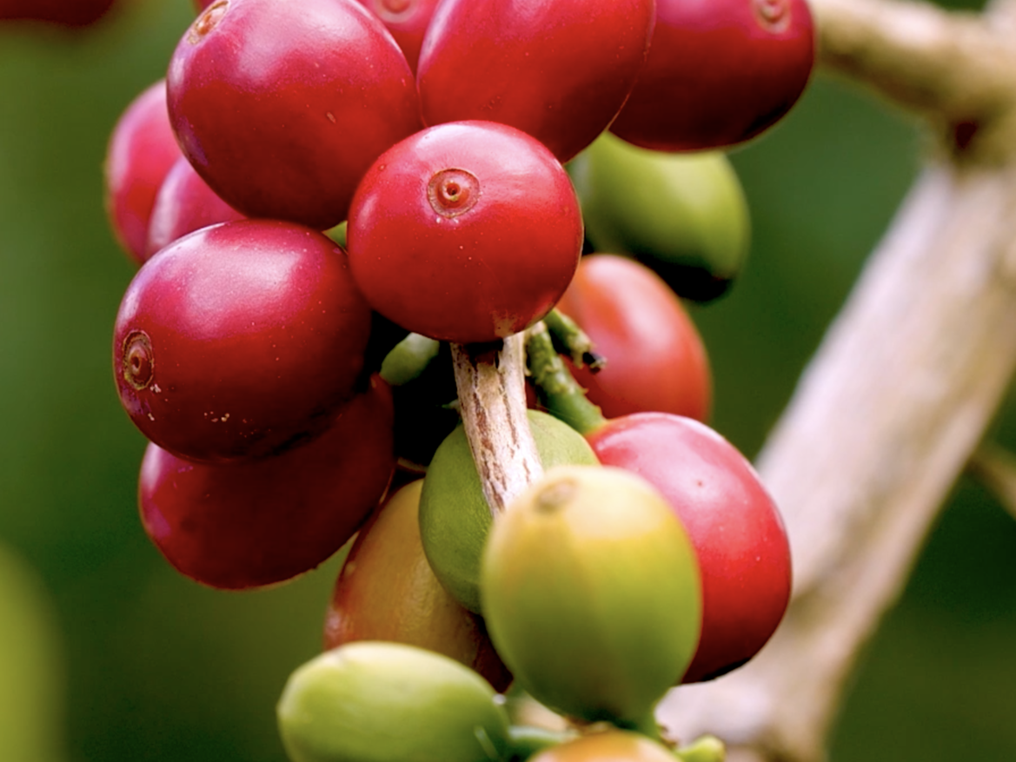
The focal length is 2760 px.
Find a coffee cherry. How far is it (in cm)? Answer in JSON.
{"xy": [713, 530], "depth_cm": 16.5}
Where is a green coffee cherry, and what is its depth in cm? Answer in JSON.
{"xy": [593, 593], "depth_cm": 14.9}
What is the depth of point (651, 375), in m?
0.191
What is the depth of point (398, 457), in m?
0.189
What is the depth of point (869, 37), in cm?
22.8
